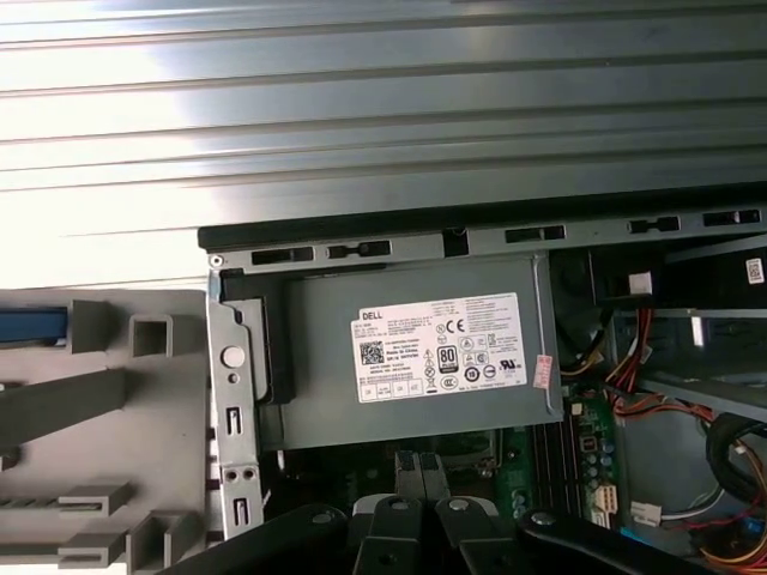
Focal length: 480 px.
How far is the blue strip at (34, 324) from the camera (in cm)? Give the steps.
Real size: about 2.3 cm
Opposite edges: (34, 309), (34, 344)
Size in pixels = 344 - 309 = 35 px
Distance = focal length * real size / size in pixels = 480 * 2.3 / 35 = 31.5 cm
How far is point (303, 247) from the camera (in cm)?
20.8
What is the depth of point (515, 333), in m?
0.218
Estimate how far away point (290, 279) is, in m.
0.215
